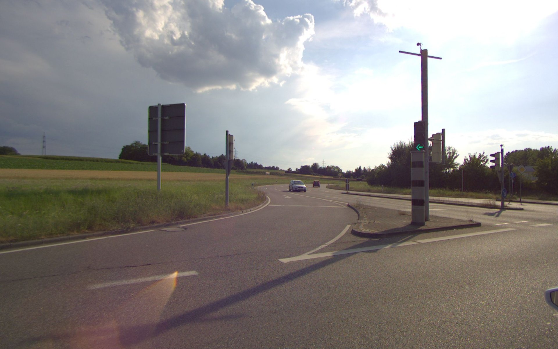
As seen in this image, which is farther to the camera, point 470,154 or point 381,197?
point 470,154

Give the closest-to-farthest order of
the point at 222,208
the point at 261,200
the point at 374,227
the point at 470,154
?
the point at 374,227, the point at 222,208, the point at 261,200, the point at 470,154

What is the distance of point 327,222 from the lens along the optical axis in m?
9.61

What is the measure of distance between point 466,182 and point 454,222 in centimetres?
3777

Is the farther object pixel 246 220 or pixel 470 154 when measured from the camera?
pixel 470 154

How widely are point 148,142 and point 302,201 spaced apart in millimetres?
9347

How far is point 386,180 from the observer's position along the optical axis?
57763 millimetres

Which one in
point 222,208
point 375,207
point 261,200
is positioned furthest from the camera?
point 261,200

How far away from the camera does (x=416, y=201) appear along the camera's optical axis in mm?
9503

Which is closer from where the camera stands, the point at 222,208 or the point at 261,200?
the point at 222,208

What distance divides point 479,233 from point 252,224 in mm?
6694

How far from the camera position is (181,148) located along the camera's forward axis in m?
14.4

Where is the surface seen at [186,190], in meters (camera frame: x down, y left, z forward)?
(0.73, 5.00, 15.11)

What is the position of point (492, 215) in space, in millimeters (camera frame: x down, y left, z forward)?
(1661, -9510, 12861)

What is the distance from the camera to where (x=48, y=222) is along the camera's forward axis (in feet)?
23.8

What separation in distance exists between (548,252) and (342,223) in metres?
5.07

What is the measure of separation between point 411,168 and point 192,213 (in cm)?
769

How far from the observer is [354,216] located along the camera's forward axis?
11422 mm

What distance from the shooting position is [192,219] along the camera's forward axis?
9.83m

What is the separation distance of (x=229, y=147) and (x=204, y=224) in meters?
5.59

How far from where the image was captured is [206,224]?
28.6 feet

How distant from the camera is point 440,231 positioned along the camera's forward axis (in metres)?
8.35

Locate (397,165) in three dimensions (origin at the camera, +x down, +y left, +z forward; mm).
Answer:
(-2083, -21620, 53319)
